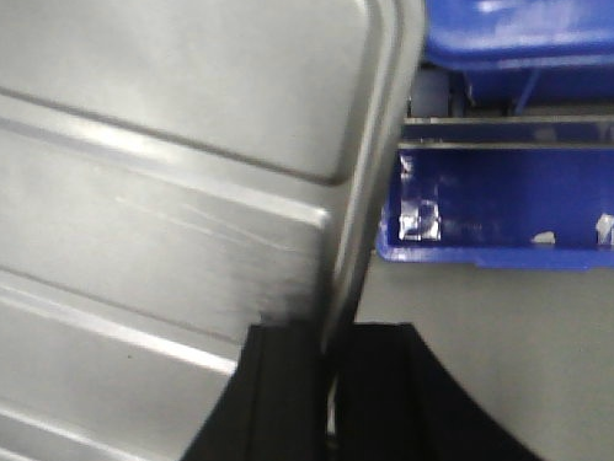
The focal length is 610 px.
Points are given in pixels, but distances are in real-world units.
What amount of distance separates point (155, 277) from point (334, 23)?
0.069 metres

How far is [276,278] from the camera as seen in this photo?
13.0cm

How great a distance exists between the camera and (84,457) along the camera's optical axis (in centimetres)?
15.5

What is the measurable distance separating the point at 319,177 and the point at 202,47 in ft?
0.119

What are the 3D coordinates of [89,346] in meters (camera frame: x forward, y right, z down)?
(0.148, -0.052, 0.027)

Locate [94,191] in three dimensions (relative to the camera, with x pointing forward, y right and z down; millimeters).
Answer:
(138, -48, -9)

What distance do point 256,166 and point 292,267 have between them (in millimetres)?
22

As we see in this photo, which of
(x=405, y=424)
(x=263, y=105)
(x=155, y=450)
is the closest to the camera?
(x=405, y=424)

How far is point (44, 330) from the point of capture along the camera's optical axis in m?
0.151

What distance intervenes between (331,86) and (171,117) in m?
0.035

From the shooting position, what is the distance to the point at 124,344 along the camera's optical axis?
5.71 inches

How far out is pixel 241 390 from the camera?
0.091 metres

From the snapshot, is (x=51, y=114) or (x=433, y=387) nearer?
(x=433, y=387)

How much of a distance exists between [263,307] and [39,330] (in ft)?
0.192

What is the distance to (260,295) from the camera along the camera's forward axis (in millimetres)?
132

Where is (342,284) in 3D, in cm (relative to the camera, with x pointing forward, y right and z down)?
(11.6, 0.7, 1.0)

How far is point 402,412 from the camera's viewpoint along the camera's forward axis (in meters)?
0.088

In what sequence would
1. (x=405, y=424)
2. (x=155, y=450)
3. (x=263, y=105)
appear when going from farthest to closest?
(x=155, y=450) → (x=263, y=105) → (x=405, y=424)

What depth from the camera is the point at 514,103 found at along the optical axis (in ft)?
1.221

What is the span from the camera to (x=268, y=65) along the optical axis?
0.402 ft

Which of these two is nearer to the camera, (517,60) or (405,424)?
(405,424)

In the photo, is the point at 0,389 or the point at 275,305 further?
the point at 0,389

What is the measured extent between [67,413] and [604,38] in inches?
6.75
